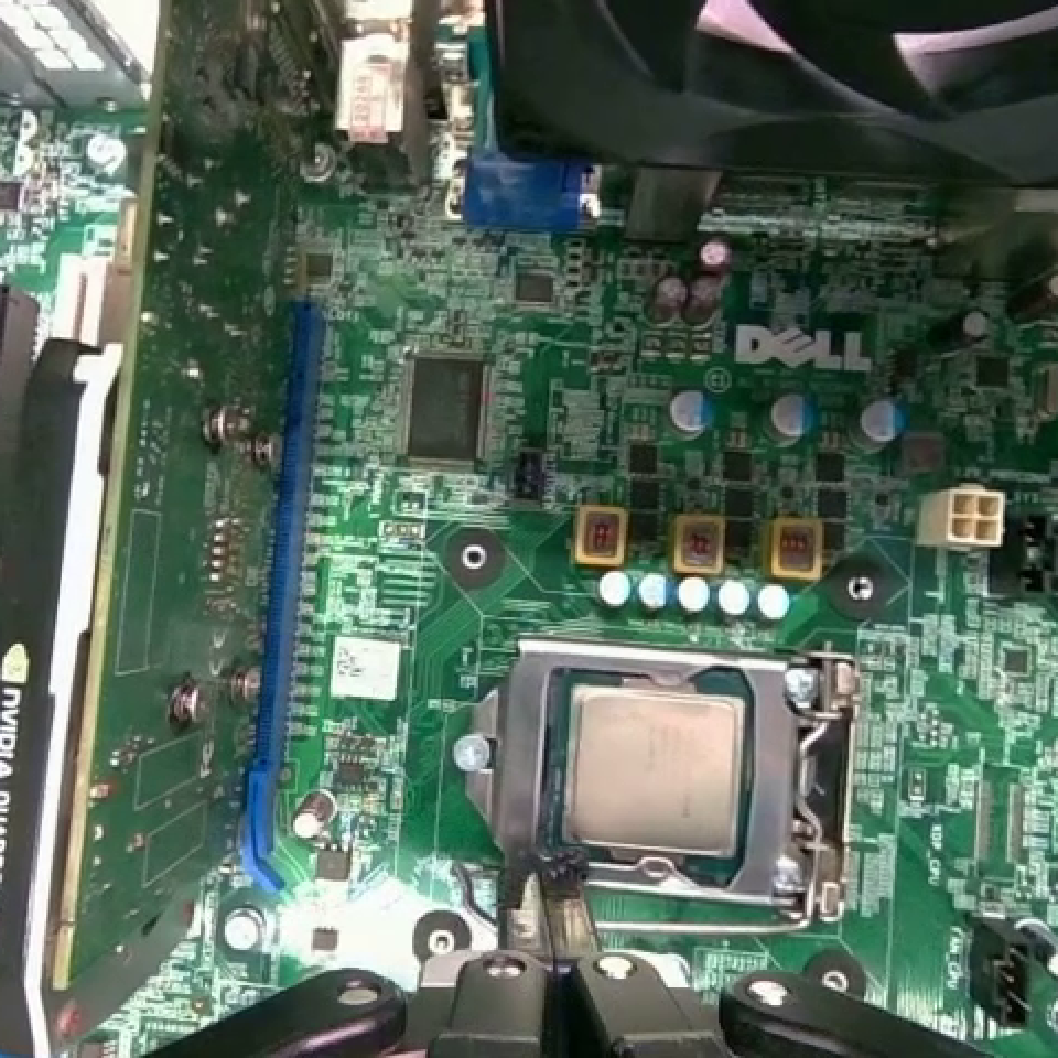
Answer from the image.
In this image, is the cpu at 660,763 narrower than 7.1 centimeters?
Yes.
